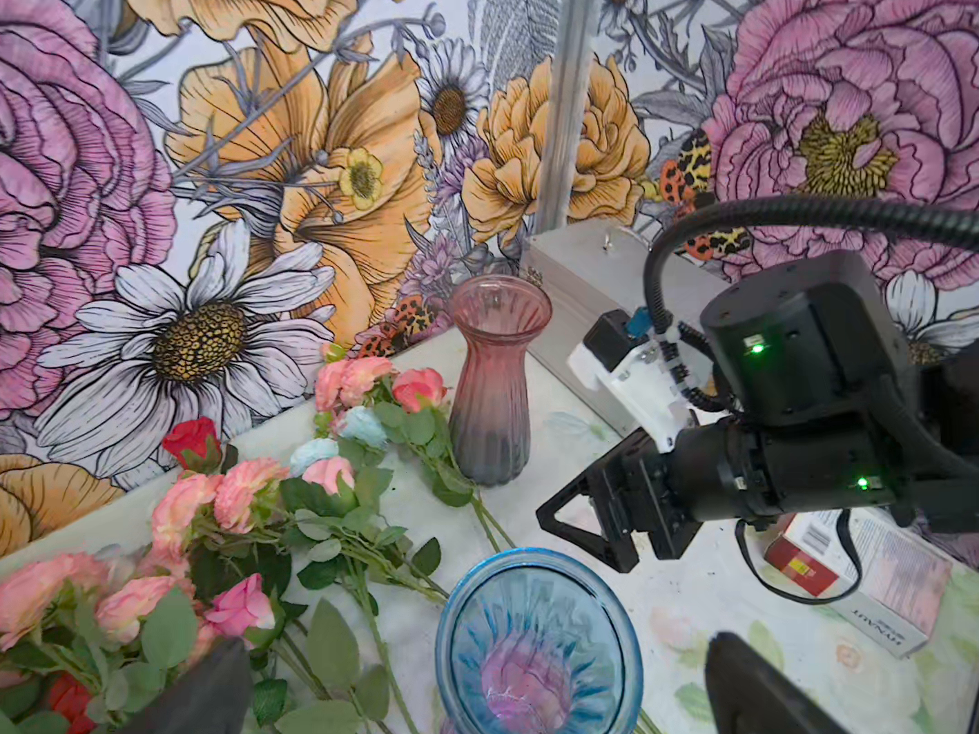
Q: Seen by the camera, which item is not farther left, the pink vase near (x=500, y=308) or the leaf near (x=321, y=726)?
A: The pink vase.
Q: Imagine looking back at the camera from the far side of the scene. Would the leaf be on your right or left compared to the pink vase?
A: Right.
